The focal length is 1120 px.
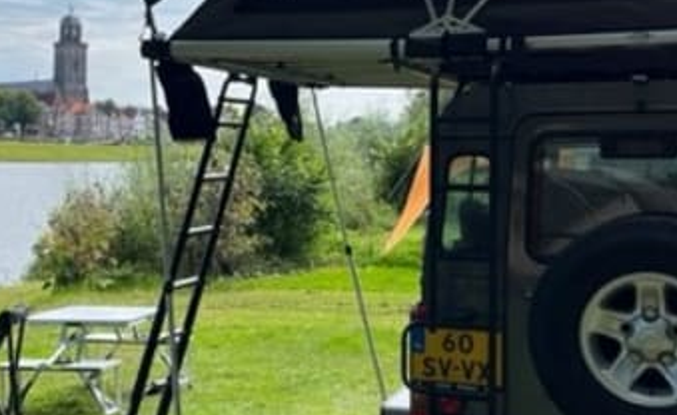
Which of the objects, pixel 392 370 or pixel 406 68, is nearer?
pixel 406 68

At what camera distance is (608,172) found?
389cm

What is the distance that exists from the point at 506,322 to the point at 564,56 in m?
0.92

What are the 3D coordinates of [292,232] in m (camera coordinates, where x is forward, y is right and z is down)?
(15.88, -0.65, 0.35)

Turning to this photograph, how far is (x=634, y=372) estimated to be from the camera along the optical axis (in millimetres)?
3582

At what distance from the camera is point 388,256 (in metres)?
15.8

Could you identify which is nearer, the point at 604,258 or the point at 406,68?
the point at 604,258

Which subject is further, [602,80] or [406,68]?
[406,68]

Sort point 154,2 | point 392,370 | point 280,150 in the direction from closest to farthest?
1. point 154,2
2. point 392,370
3. point 280,150

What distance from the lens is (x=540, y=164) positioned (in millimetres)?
3913

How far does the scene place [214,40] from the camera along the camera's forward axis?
4.24 metres

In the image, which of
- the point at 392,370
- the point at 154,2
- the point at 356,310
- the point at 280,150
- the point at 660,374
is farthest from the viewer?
the point at 280,150

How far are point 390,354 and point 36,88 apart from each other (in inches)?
697

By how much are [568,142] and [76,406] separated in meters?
4.55

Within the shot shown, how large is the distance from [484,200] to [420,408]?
75 centimetres

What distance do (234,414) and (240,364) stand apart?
1896 millimetres

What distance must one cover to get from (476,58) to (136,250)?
11.1 meters

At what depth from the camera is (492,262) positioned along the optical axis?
3841 millimetres

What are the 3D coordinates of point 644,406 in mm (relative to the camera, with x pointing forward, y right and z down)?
(3544, 899, 589)

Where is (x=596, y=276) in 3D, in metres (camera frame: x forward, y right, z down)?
(3.57, 0.77, 0.21)

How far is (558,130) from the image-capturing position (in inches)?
153

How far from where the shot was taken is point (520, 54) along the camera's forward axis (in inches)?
153

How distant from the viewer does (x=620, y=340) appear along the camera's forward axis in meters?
3.59
